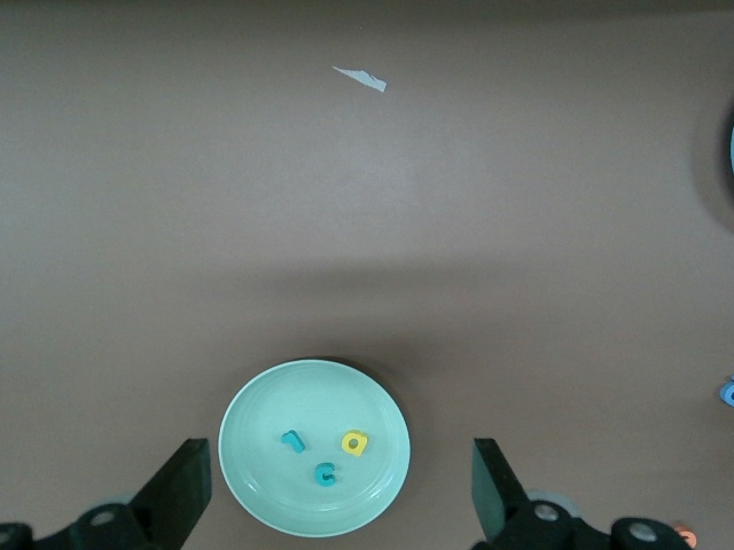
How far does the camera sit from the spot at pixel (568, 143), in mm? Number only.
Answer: 439
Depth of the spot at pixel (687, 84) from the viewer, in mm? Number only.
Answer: 431
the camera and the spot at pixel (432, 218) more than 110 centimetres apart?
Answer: nope
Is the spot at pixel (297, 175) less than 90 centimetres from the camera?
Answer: yep
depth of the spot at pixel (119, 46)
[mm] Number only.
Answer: 426
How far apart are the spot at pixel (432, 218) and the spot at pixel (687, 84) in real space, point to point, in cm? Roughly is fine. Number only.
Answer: 28
